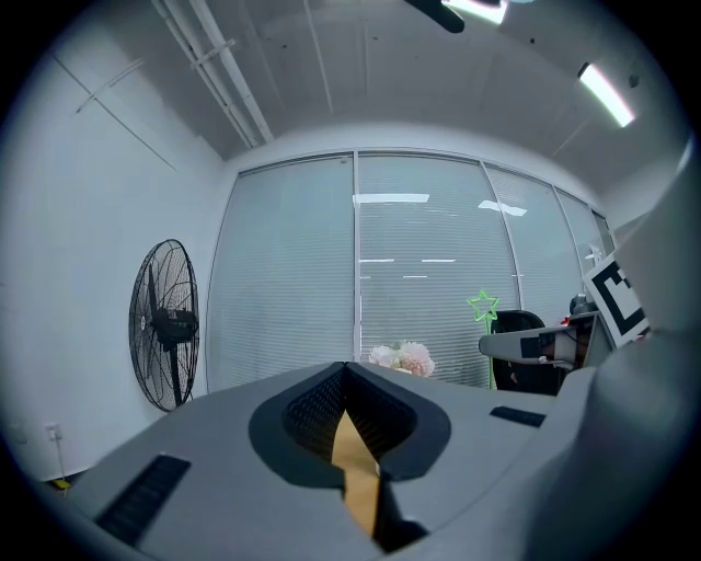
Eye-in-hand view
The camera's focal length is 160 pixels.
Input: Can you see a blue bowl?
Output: no
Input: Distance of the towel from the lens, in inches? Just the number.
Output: no towel in this image
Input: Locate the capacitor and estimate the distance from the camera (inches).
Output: no capacitor in view
